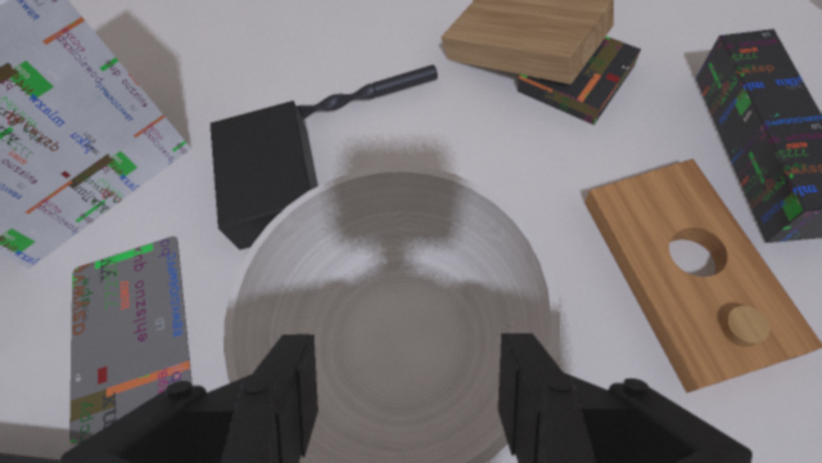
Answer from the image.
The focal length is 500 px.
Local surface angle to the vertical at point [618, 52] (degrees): 90
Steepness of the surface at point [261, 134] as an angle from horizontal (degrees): 0
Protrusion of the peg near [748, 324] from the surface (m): 0.006
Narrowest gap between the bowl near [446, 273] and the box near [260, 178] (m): 0.017
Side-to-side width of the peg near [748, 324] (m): 0.014
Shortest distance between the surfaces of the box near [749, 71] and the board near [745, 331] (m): 0.013
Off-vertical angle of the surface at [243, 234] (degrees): 0
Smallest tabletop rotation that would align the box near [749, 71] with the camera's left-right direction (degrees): 87
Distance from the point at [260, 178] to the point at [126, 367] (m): 0.103
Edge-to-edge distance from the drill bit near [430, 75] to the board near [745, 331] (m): 0.107
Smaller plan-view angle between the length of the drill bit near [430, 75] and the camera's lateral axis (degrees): 17
